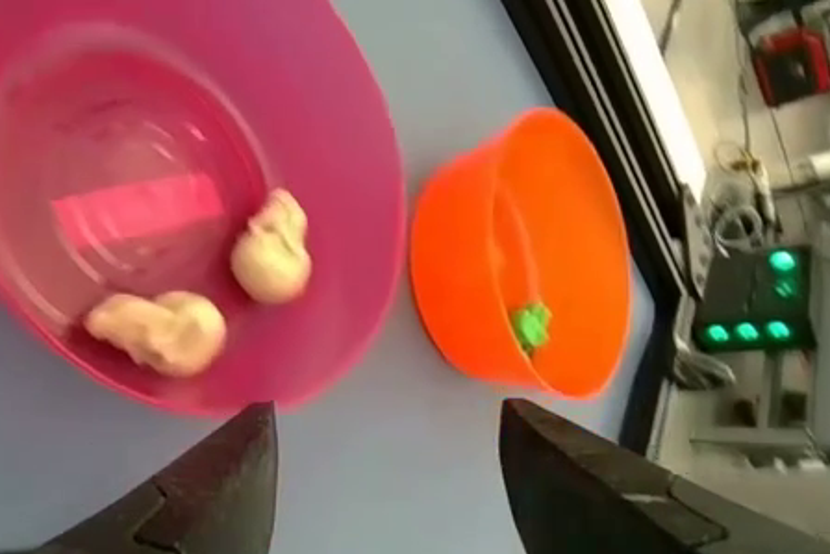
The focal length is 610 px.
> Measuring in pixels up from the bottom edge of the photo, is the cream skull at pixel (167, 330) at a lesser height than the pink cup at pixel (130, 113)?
Yes
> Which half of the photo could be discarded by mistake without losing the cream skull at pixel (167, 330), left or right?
Right
